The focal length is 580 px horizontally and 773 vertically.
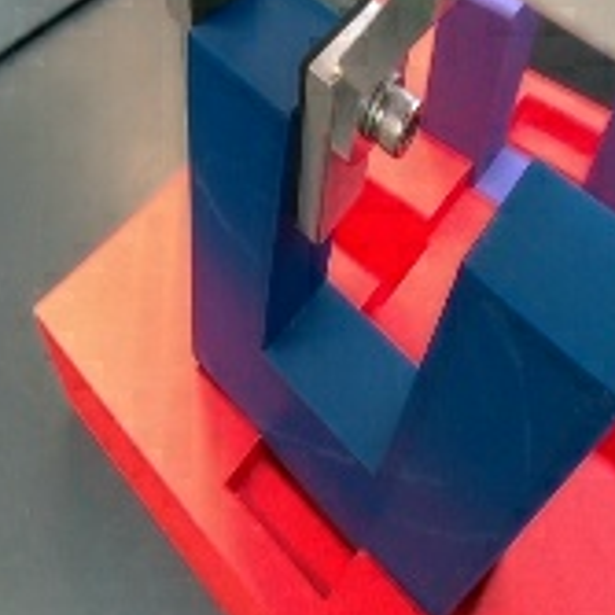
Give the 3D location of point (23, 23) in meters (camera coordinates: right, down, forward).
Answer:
(-0.204, -0.154, 0.386)

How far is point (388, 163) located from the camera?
0.258 metres

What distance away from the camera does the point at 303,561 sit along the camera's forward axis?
0.184 m

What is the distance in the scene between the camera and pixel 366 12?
123 millimetres

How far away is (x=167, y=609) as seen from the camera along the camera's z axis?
0.709 ft

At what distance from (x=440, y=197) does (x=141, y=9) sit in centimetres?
27.9

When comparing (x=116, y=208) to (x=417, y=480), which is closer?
(x=417, y=480)

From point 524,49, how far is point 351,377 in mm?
136

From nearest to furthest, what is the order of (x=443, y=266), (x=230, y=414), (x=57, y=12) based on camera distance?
(x=230, y=414), (x=443, y=266), (x=57, y=12)

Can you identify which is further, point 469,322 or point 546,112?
point 546,112

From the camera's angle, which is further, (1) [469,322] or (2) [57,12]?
(2) [57,12]

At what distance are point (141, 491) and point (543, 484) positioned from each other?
0.155 meters

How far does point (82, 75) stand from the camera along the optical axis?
374mm

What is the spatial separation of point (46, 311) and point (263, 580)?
11.4cm

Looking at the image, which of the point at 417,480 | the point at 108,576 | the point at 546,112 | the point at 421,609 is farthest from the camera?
the point at 546,112

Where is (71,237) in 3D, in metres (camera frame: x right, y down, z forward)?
(-0.130, -0.029, 0.303)

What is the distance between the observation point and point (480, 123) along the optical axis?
0.812 feet

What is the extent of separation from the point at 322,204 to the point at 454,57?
13.2cm

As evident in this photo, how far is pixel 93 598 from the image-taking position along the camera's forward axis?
0.709 feet

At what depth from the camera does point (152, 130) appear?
348mm

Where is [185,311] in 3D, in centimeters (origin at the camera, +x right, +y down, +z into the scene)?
(-4.7, 0.1, 21.6)

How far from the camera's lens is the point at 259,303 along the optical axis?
163 millimetres

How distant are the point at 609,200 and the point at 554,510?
0.313ft
